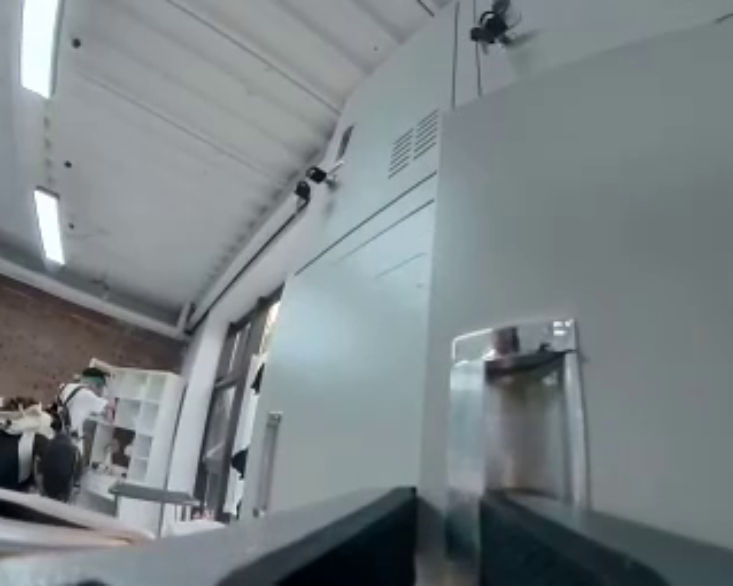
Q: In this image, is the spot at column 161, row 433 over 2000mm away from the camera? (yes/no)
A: yes
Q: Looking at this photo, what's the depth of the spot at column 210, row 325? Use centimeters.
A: 382.3cm from the camera.
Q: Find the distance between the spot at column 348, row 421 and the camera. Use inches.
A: About 9.3in from the camera.
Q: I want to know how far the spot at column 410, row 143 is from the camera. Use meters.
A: Roughly 0.337m from the viewpoint.
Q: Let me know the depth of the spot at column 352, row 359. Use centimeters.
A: It's 26.2cm away.
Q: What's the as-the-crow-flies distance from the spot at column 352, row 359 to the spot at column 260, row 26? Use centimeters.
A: 187.7cm or so.
